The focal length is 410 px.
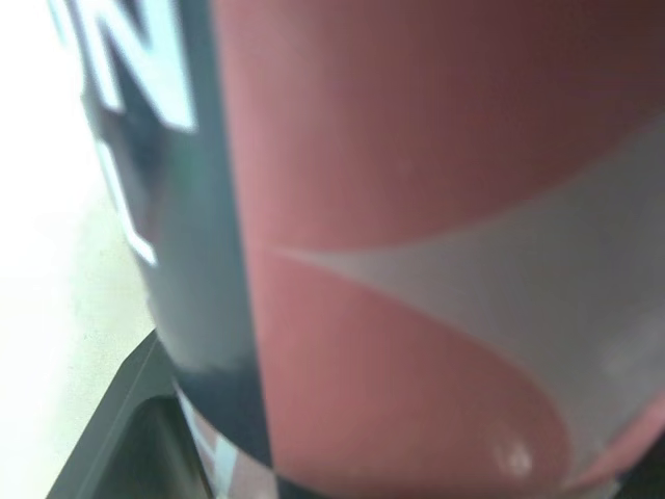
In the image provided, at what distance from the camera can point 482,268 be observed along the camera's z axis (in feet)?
0.144

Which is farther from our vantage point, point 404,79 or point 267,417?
point 267,417

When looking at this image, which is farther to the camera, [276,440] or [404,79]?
[276,440]

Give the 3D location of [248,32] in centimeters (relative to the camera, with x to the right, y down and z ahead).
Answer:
(-0.8, -2.0, 3.8)

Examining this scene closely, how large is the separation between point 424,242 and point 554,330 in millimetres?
20

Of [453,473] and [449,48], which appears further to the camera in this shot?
[453,473]

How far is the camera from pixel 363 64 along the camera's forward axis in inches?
1.49

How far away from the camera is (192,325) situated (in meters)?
0.060

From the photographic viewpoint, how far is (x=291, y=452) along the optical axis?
0.212 ft

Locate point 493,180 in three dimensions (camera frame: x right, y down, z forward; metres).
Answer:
(0.016, -0.007, 0.040)

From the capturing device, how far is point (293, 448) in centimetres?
6.3

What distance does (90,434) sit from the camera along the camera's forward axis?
6.3 centimetres

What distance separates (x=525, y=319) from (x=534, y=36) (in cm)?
2.9

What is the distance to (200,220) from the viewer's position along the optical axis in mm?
50

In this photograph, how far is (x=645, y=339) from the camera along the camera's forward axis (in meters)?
0.049

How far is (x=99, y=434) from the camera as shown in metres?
0.062

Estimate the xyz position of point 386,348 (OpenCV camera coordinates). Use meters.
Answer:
(0.006, 0.012, 0.049)

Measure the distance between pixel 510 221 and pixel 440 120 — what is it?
1.3cm

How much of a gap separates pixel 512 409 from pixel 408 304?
2.2 cm

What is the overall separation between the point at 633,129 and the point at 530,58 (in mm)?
15
